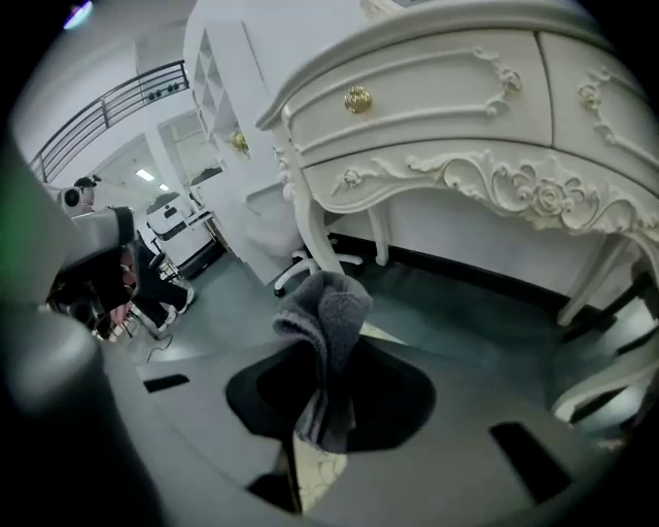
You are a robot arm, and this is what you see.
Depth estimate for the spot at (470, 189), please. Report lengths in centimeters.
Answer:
About 13.2 centimeters.
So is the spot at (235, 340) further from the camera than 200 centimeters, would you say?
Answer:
No.
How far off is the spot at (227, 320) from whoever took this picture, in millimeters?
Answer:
About 906 millimeters.
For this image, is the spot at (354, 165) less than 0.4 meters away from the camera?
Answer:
Yes.
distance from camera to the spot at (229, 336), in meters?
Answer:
About 0.805 meters.
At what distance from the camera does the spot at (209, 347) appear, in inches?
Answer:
About 30.5 inches.
